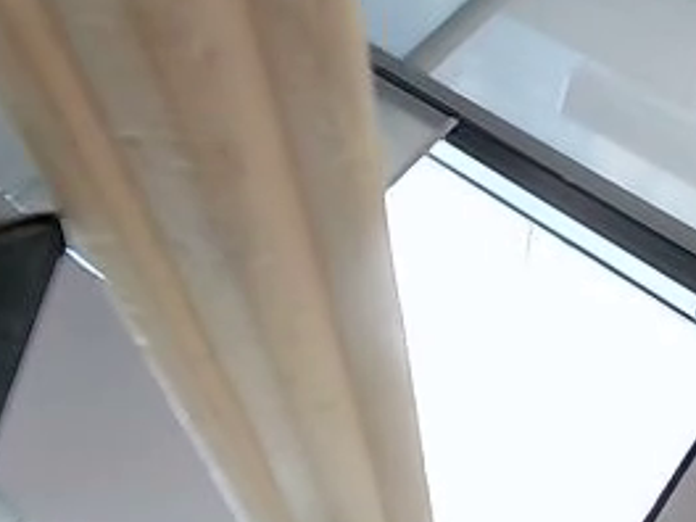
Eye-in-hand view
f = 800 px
**Find the difference in distance from the camera, the spot at (172, 378) versus the spot at (233, 56).**
Close to 4.2 centimeters.

**Find the difference in distance from the camera, the spot at (286, 462) versus the spot at (249, 11).**
Close to 6.0 centimeters.

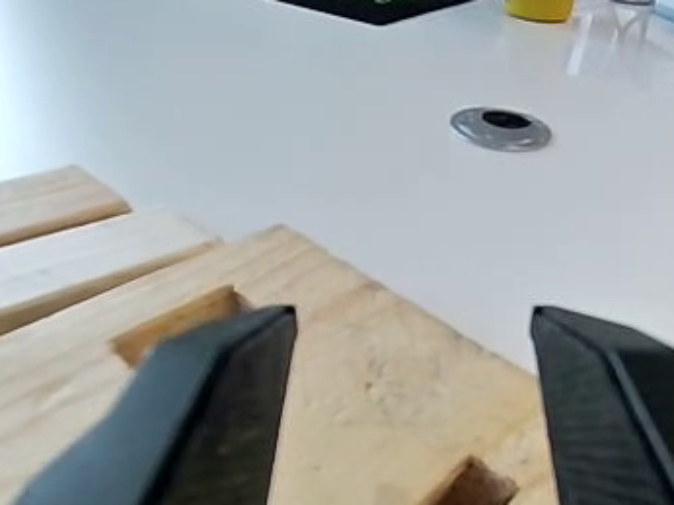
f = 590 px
**Find the difference in distance from the camera, the spot at (655, 59) versus the spot at (489, 504).**
Close to 37.5 centimeters.

